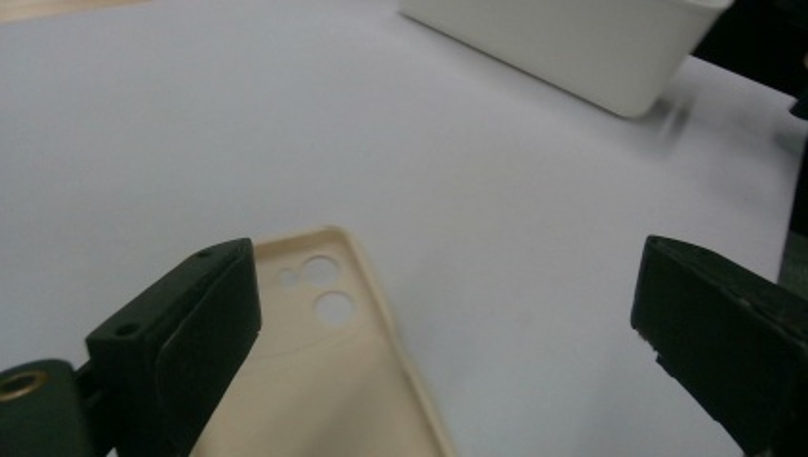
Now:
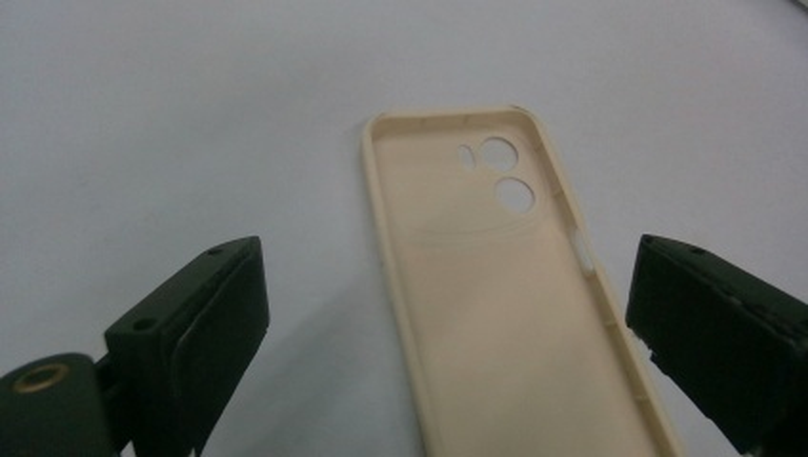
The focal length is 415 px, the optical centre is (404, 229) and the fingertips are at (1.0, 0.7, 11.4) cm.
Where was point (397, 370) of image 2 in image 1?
out of view
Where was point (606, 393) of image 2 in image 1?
out of view
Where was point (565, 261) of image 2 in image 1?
[384, 363]
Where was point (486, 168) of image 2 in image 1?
[307, 286]
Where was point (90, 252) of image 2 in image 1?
out of view
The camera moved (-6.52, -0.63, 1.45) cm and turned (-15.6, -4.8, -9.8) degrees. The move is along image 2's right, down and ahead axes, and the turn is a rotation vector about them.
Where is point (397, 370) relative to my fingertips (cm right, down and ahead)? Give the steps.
Match in image 1: out of view, so can't triangulate
Estimated depth: about 14.2 cm
Right of the camera = (x - centre x) * depth / focal length = (397 - 404) * 14.2 / 415 = -0.2 cm
Down from the camera = (y - centre y) * depth / focal length = (370 - 229) * 14.2 / 415 = 4.8 cm
Offset = (right, down, depth) - fingertips = (-0.2, 4.8, 14.2) - (1.0, 0.7, 11.4) = (-1.2, 4.1, 2.8) cm
Between the fingers? no
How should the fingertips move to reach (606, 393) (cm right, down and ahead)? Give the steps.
Match in image 1: out of view, so can't triangulate
Estimated depth: about 15.2 cm
Right of the camera = (x - centre x) * depth / focal length = (606 - 404) * 15.2 / 415 = 7.4 cm
Down from the camera = (y - centre y) * depth / focal length = (393 - 229) * 15.2 / 415 = 6.0 cm
Offset = (right, down, depth) - fingertips = (7.4, 6.0, 15.2) - (1.0, 0.7, 11.4) = (6.4, 5.3, 3.8) cm
Between the fingers? no
